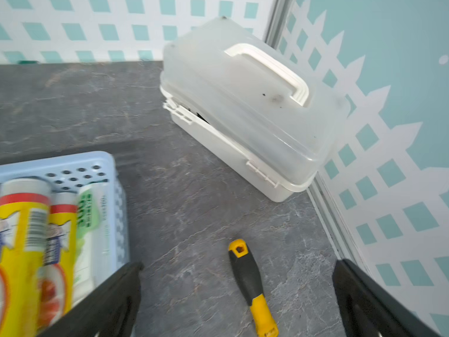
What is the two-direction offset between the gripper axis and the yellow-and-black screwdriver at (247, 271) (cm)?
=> Right: 1.4 cm, then down: 13.4 cm
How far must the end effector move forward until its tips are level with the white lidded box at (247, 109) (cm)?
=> Around 18.6 cm
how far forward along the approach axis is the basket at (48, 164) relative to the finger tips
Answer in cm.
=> Around 13.1 cm
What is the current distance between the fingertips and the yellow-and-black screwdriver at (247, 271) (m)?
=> Around 0.170 m
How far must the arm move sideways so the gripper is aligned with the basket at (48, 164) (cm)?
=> Left: 20.8 cm
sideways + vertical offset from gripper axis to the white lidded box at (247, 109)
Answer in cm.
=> Right: 1.3 cm, then up: 3.5 cm
